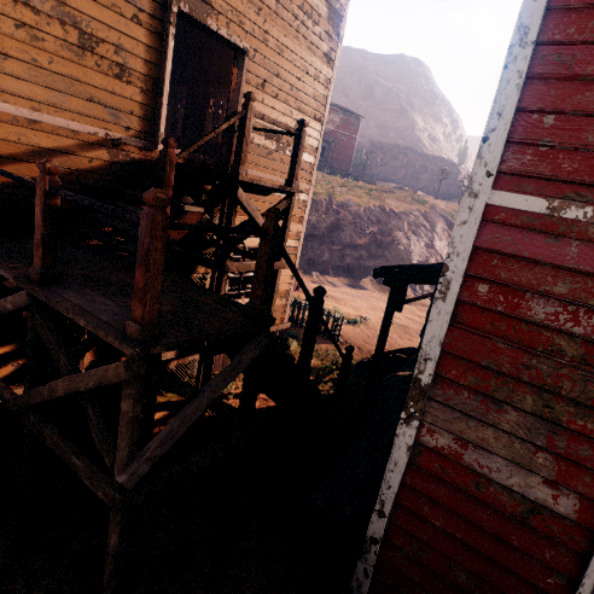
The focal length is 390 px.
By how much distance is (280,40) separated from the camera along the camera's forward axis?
8.31 metres

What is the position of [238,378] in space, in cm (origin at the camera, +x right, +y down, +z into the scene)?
(-144, 207, 999)

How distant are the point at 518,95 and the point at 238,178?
160 inches

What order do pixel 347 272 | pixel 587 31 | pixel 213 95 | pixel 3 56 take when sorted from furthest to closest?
1. pixel 347 272
2. pixel 213 95
3. pixel 3 56
4. pixel 587 31

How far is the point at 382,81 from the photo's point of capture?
240 ft

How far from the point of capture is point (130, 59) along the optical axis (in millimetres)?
6174

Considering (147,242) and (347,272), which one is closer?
(147,242)

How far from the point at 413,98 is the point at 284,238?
254 feet

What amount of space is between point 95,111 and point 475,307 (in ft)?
19.9

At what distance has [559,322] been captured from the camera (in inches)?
101

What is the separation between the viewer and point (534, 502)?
9.12 feet

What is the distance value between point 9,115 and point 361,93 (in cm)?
7645

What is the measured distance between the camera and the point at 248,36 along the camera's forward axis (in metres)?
7.67

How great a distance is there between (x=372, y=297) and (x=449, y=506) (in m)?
19.2

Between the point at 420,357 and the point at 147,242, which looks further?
the point at 420,357

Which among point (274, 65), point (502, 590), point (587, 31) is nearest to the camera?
point (587, 31)

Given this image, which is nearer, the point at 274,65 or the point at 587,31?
the point at 587,31

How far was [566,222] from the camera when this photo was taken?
2.49 meters

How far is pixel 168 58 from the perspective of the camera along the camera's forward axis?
6.48m

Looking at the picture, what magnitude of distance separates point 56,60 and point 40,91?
1.52 ft

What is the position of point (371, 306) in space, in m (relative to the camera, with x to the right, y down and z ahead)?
(3.95, 0.47, 19.95)

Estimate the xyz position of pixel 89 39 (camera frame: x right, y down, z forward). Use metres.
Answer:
(-2.87, -3.61, 5.68)

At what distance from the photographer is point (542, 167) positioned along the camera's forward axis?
255 cm
